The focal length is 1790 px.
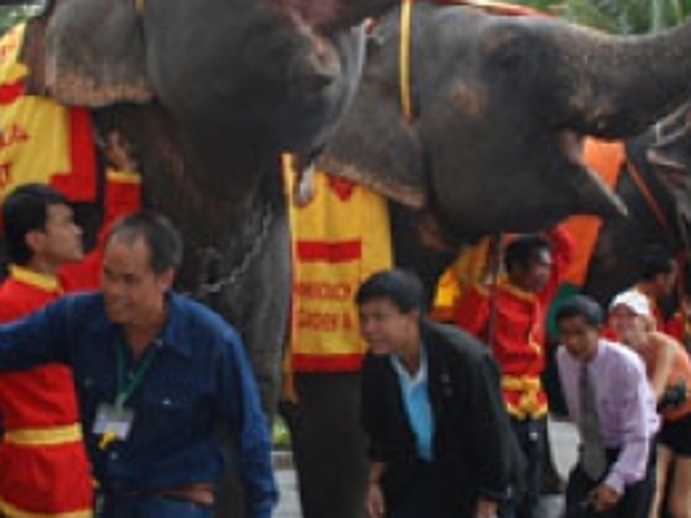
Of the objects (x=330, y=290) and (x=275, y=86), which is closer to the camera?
(x=275, y=86)

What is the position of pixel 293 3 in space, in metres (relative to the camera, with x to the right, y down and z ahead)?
(-0.16, -0.76, 5.34)

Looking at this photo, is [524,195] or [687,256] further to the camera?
[687,256]

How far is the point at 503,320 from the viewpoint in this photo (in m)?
8.03

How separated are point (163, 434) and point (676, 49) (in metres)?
3.42

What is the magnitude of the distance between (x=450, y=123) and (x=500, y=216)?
1.49 ft

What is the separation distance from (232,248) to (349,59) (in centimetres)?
81

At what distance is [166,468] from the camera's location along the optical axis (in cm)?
457

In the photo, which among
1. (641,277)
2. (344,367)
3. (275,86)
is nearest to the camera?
(275,86)

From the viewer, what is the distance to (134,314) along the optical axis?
4484 millimetres

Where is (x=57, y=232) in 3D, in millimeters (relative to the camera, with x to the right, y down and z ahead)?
(-833, -77, 5137)

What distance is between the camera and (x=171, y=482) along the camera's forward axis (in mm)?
4567

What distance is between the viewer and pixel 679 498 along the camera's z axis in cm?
860

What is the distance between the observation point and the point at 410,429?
228 inches

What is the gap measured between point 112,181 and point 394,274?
102 centimetres

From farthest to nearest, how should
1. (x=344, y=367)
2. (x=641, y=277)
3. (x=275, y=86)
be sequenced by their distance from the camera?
1. (x=641, y=277)
2. (x=344, y=367)
3. (x=275, y=86)

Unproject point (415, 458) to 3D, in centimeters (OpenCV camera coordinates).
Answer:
(23, 65, 585)

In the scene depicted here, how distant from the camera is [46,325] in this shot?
4.64m

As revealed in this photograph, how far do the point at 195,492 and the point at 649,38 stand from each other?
3487 mm

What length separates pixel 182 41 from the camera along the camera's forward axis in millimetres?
5592

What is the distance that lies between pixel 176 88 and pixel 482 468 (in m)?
1.55

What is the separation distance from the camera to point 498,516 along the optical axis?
5.97 meters

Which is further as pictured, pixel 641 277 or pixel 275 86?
pixel 641 277
